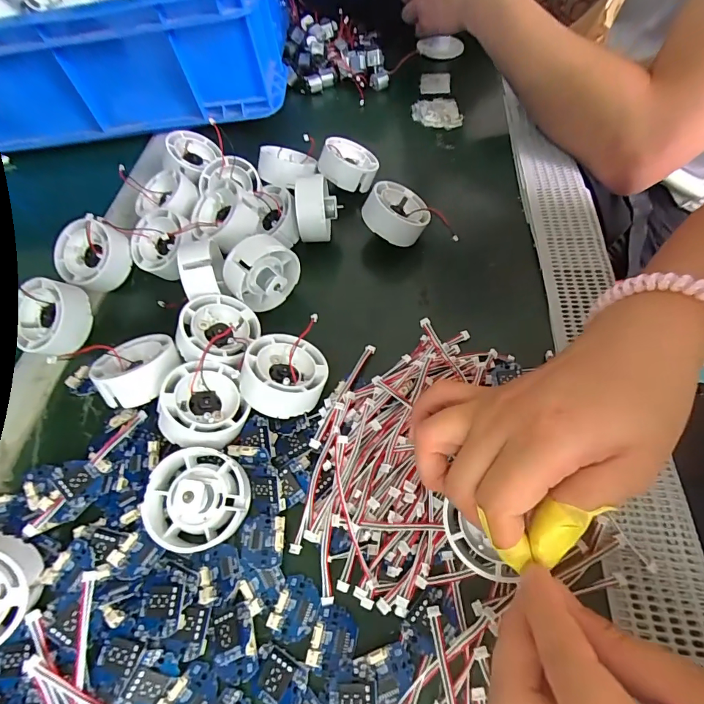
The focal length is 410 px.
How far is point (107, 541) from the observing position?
234 millimetres

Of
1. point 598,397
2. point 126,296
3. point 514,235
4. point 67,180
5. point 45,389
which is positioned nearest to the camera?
point 598,397

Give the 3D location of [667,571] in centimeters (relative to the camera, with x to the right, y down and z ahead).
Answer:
(16.3, 11.3, 21.3)

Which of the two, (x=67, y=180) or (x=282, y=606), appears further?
(x=67, y=180)

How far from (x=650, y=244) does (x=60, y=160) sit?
2.518ft

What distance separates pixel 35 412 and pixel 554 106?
20.43 inches

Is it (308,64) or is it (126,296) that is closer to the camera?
(126,296)

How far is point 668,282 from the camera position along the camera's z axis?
192mm

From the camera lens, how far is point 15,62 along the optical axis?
401 millimetres

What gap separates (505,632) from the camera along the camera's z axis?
15.6cm

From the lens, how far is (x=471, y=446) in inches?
7.14

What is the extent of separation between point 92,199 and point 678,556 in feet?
2.198

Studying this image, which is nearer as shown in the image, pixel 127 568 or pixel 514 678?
pixel 514 678

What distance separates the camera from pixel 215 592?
21.6cm

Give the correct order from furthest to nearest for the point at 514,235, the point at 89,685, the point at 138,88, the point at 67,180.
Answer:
the point at 514,235
the point at 67,180
the point at 138,88
the point at 89,685

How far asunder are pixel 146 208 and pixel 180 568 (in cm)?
29.7

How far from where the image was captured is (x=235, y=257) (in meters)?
0.299

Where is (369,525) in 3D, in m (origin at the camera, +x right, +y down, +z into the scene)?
(0.010, 0.095, 0.226)

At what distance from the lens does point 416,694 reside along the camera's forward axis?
0.190 m

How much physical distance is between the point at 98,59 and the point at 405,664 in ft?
1.800

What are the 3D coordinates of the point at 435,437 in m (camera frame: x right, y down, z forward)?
(0.039, 0.040, 0.193)

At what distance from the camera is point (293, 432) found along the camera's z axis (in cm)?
26.4

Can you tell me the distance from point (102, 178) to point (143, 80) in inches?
5.96
